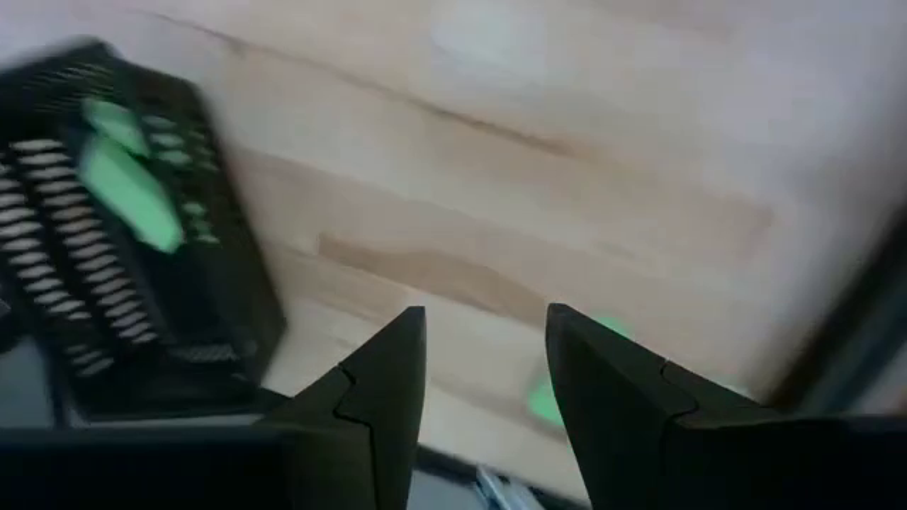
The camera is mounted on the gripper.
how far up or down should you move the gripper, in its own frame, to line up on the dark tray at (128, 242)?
down: 1.0 in
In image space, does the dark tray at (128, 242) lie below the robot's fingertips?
no
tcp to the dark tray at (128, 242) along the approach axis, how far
approx. 5.3 in
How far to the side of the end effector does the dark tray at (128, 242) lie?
left: 7.3 in
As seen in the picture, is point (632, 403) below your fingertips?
yes
